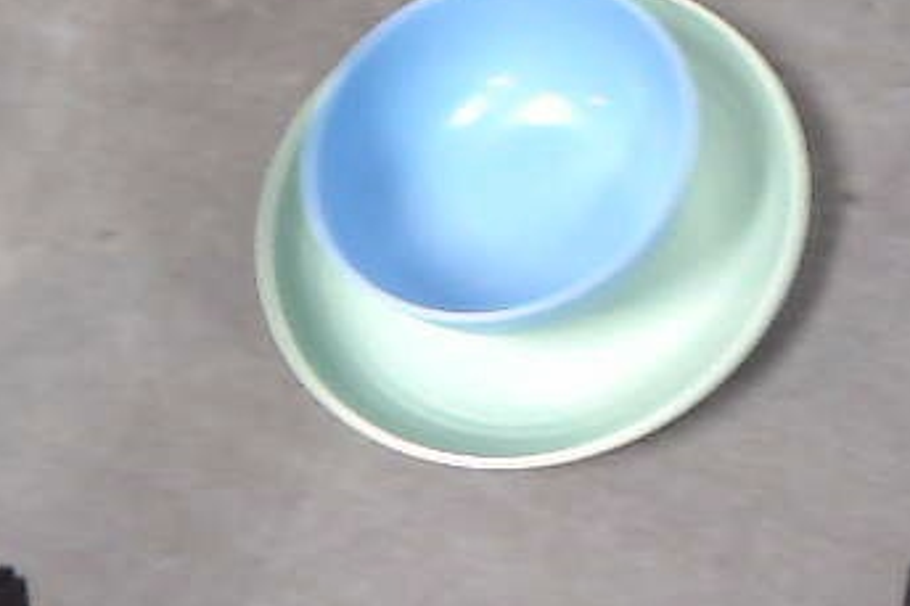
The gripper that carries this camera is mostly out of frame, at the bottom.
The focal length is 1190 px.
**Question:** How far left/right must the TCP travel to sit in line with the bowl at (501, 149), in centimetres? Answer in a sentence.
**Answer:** The off-center distance of the bowl at (501, 149) from the gripper centerline is 1.4 centimetres to the right.

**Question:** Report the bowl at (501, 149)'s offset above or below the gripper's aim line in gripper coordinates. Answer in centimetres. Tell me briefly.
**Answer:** It's 3.5 centimetres down in the gripper's frame.

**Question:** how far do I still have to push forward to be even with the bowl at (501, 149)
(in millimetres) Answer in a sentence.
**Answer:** In the gripper's forward direction, the gap from the tips to the bowl at (501, 149) measures 350 millimetres.

